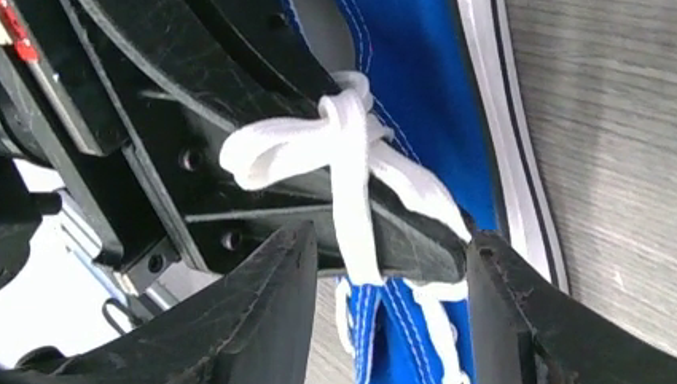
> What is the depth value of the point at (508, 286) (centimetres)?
approximately 10.1 centimetres
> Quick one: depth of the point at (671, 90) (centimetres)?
approximately 17.6 centimetres
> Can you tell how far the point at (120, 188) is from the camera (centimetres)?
approximately 20.1 centimetres
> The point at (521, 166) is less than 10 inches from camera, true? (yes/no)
yes
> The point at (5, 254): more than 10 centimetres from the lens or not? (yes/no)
yes
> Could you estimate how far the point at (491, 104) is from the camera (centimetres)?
approximately 20.3 centimetres
